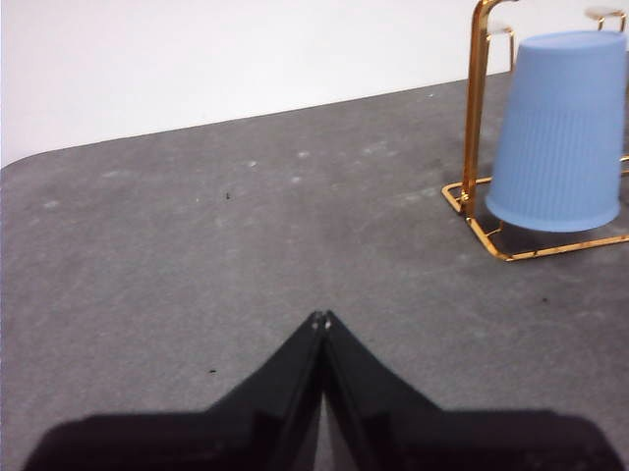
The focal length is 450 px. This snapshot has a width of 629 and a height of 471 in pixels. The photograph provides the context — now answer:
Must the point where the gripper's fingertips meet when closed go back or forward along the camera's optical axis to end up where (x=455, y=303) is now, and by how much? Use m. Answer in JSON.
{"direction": "forward", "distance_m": 0.170}

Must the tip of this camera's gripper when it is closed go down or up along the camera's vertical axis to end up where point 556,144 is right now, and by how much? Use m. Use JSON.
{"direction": "up", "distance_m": 0.081}

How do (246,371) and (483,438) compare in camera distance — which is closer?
(483,438)

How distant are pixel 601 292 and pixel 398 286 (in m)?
0.131

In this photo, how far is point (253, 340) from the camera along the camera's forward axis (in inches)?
11.79

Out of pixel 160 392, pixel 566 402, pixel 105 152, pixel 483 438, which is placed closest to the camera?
pixel 483 438

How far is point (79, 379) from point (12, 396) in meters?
0.042

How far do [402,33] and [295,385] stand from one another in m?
0.703

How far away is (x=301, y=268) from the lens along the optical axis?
35.9 cm

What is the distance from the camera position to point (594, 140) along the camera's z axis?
0.261 meters

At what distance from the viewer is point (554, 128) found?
0.263 m

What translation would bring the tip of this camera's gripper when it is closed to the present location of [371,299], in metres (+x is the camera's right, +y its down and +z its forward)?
(0.036, 0.018, 0.184)

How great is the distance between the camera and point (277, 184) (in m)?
0.496

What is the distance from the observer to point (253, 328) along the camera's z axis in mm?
309

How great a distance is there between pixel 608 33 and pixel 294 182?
314mm

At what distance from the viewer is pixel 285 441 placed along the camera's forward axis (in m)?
0.076

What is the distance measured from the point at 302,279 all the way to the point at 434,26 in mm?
528

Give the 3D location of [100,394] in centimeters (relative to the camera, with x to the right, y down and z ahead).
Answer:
(-13.6, 9.8, 27.6)

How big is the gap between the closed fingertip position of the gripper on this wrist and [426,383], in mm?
145

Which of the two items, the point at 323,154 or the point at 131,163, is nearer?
the point at 323,154

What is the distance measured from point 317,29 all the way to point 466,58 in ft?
0.803

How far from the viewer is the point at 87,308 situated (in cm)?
34.8

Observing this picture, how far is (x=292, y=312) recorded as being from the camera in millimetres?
317

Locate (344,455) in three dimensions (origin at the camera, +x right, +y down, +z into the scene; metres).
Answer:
(0.005, 0.045, 0.092)

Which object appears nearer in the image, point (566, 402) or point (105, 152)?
point (566, 402)

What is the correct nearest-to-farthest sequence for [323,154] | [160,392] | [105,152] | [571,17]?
[160,392] → [323,154] → [105,152] → [571,17]

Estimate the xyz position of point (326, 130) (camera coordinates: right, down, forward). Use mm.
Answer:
(7, -149, 622)
